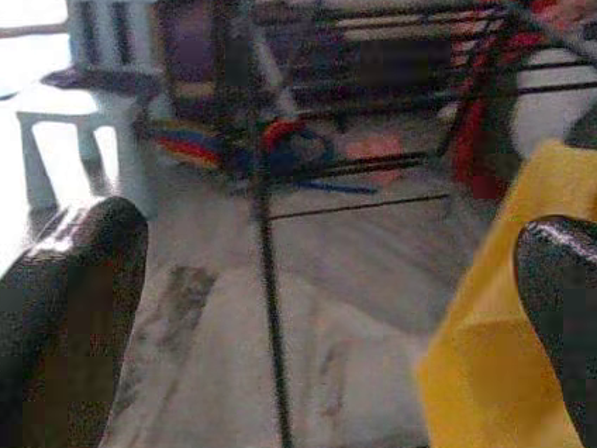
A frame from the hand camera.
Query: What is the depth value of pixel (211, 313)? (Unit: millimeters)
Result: 1069 mm
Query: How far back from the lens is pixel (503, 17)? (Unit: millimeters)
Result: 1017 mm
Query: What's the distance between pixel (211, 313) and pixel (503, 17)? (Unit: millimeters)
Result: 753 mm
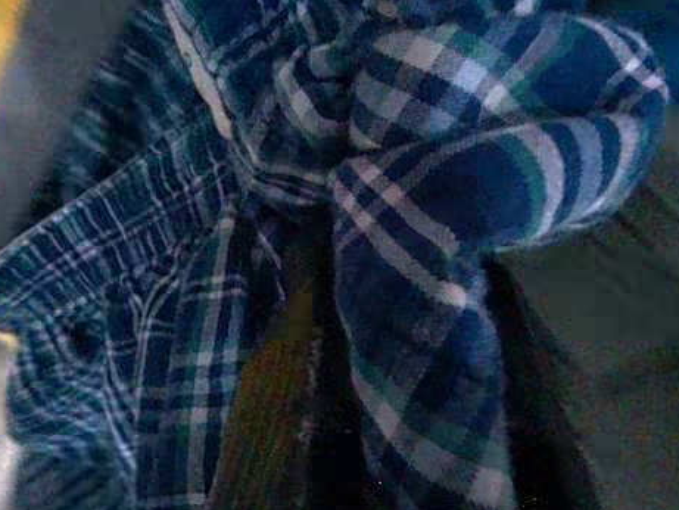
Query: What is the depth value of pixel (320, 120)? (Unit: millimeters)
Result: 82 mm
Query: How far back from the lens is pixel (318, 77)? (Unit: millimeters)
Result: 83 mm
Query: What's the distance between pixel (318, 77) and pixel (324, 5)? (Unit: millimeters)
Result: 14 mm
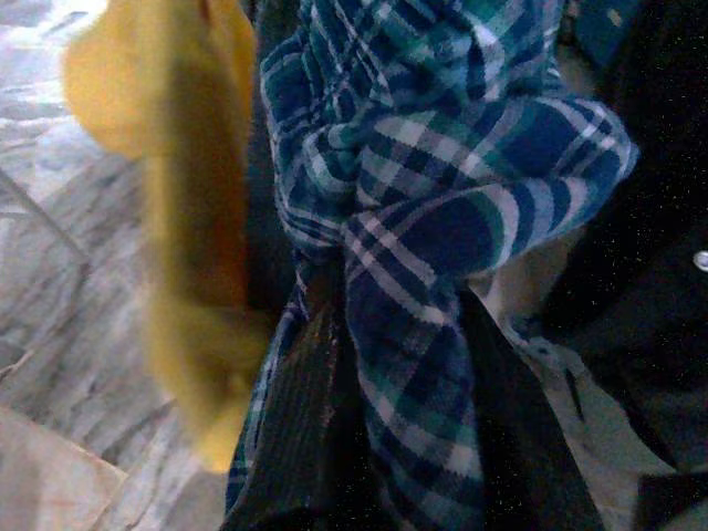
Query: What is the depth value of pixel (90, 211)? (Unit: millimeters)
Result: 1059 mm
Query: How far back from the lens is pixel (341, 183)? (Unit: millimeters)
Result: 78 mm
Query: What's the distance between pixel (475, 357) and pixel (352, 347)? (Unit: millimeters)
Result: 17 mm
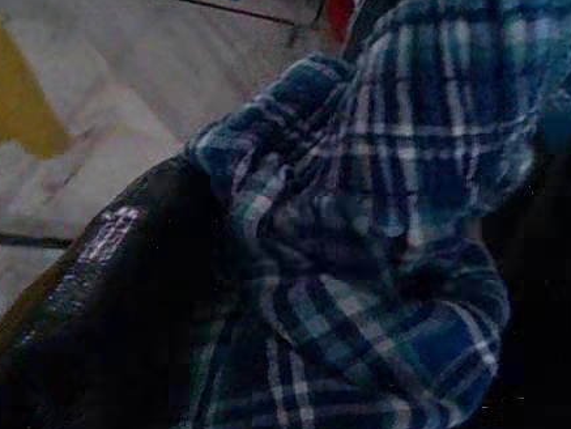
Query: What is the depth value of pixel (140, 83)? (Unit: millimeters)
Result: 951 mm
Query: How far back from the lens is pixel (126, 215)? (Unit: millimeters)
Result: 74 mm
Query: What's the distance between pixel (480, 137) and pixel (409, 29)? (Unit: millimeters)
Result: 18 mm
